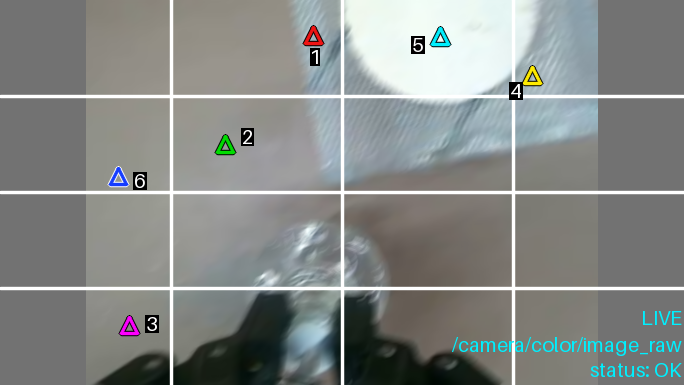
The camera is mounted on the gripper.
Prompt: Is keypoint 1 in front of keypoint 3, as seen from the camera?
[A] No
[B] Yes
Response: [B]

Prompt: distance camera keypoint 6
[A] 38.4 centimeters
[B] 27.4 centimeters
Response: [B]

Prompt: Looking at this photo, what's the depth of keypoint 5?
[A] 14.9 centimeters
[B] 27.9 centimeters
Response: [A]

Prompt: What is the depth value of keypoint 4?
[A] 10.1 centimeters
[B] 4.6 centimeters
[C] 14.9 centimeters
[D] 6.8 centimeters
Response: [C]

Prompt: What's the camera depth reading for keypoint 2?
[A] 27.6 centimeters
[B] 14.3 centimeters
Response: [A]

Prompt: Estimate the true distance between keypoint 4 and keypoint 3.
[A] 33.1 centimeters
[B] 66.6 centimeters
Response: [A]

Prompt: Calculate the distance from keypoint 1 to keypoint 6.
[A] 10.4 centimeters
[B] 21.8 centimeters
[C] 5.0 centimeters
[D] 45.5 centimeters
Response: [B]

